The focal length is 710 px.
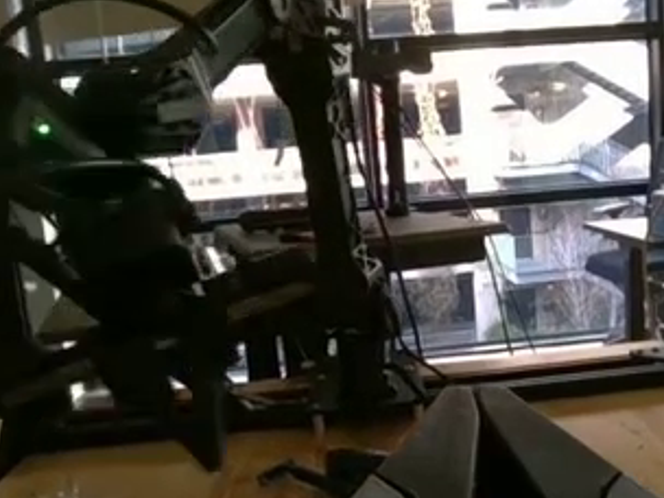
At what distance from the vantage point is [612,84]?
338.7 centimetres

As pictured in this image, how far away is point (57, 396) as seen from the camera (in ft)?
1.335

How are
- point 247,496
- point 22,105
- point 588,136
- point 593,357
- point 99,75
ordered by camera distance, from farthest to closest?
point 588,136 → point 593,357 → point 247,496 → point 99,75 → point 22,105

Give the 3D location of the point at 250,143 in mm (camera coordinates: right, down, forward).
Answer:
(-368, -489, 3409)

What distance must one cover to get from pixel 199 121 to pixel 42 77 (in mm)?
102

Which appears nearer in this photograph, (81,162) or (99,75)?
(81,162)

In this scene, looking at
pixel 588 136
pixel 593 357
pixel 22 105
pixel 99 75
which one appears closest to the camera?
pixel 22 105

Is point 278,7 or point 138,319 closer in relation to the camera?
point 138,319

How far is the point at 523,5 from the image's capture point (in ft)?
11.173

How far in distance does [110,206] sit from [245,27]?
0.253 m

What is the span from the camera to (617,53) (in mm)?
3373

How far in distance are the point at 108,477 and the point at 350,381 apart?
25.4 centimetres

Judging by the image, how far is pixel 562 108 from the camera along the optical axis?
134.78 inches

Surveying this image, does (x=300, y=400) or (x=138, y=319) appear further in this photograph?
(x=300, y=400)

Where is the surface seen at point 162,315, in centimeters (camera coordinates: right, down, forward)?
(-8.8, 3.6, 38.7)

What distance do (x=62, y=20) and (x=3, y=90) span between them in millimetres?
3403

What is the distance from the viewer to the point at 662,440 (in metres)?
0.607

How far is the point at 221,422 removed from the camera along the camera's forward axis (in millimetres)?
380

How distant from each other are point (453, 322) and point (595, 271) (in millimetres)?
764

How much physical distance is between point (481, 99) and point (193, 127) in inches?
124.49

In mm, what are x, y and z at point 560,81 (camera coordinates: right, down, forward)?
(1124, -819, 3415)

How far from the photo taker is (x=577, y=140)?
3428mm

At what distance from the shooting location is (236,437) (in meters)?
0.735
